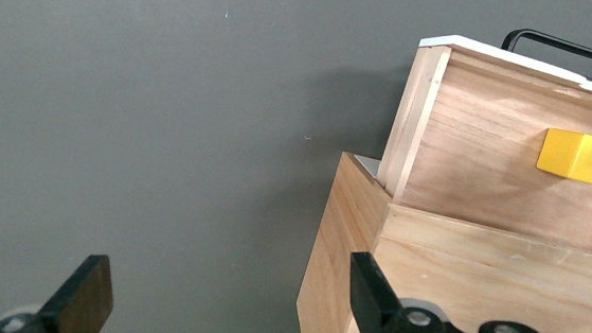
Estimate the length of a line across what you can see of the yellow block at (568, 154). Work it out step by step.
True size ≈ 4.9 cm
Endpoints: (564, 176), (573, 132)
Size in pixels = √((573 - 564)² + (176 - 132)²) = 45 px
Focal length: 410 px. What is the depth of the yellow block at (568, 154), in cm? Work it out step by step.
Distance = focal length · true size / size in pixels = 410 · 4.9 / 45 = 44.6 cm
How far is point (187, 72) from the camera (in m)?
0.57
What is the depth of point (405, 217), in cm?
39.2
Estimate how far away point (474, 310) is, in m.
0.41
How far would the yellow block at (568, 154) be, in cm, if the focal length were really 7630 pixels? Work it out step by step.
Distance = focal length · true size / size in pixels = 7630 · 4.9 / 45 = 830.8 cm
